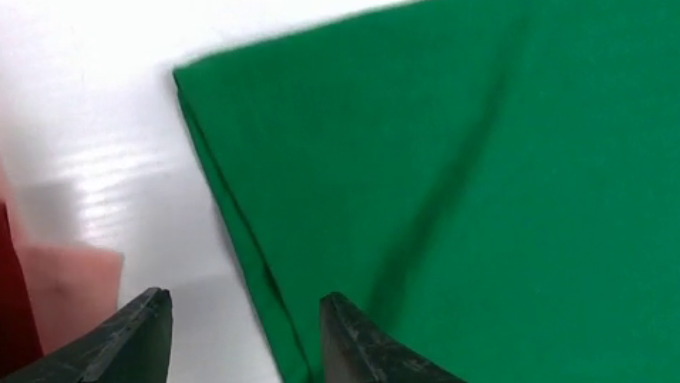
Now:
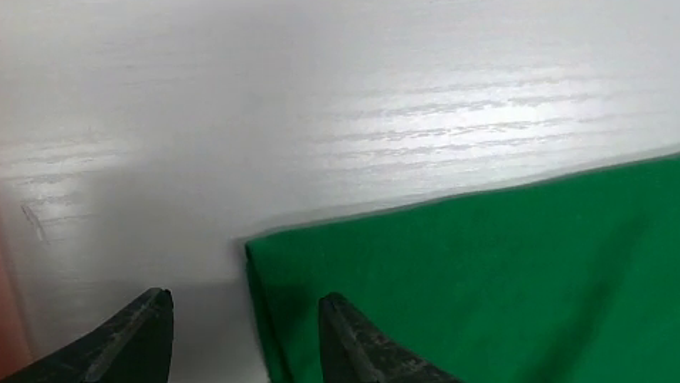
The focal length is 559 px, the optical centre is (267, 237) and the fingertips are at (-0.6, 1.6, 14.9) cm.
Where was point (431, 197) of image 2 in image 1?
[333, 17]
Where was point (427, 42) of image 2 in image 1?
out of view
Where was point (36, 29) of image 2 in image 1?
out of view
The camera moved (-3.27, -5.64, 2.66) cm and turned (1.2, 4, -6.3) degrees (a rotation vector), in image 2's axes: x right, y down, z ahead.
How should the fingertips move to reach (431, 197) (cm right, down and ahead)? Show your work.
In image 1: (333, 17)
Lens distortion: small
With the camera's turn undone = (333, 17) rotated by (-1.2, -4, 6.3) degrees = (316, 38)
Disparity in y = 38 − 197 = -159 px
Pixels from centre = 38 − 237 = -199 px
Depth = (focal length × move down − pixels from centre × move ahead) ÷ disparity = (559 × (-5.64) − (-199) × 2.66) ÷ (-159) = (-3152.76 − (-529.34)) ÷ (-159) = -2623.42 ÷ (-159) = 16.5 cm
Right of the camera = (x − centre x) × depth ÷ focal length = (431 − 267) × 16.5 ÷ 559 = 4.8 cm
Down from the camera = (y − centre y) × depth ÷ focal length = (197 − 237) × 16.5 ÷ 559 = -1.2 cm
From the fingertips = (right, down, depth) − fingertips = (4.8, -1.2, 16.5) − (-0.6, 1.6, 14.9) = (5.4, -2.8, 1.6) cm
Is that point where the fingertips would close? no
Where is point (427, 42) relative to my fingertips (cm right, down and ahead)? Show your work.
In image 1: out of view, so can't triangulate
Depth by eye ≈ 15.7 cm
Right of the camera = (x − centre x) × depth ÷ focal length = (427 − 267) × 15.7 ÷ 559 = 4.5 cm
Down from the camera = (y − centre y) × depth ÷ focal length = (42 − 237) × 15.7 ÷ 559 = -5.5 cm
From the fingertips = (right, down, depth) − fingertips = (4.5, -5.5, 15.7) − (-0.6, 1.6, 14.9) = (5.1, -7.1, 0.8) cm
Is that point where the fingertips would close? no
